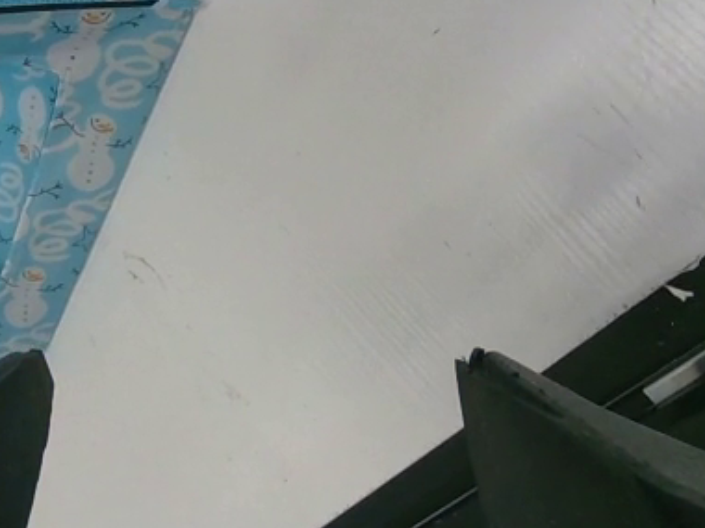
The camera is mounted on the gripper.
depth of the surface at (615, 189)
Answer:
396 millimetres
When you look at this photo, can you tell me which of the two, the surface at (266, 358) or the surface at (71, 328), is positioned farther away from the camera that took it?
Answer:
the surface at (71, 328)
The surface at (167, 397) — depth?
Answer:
555 millimetres
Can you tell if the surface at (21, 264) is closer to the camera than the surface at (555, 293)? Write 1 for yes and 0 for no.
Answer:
0
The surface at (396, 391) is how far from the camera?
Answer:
470 millimetres
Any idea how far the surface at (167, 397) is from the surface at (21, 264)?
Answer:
154 millimetres
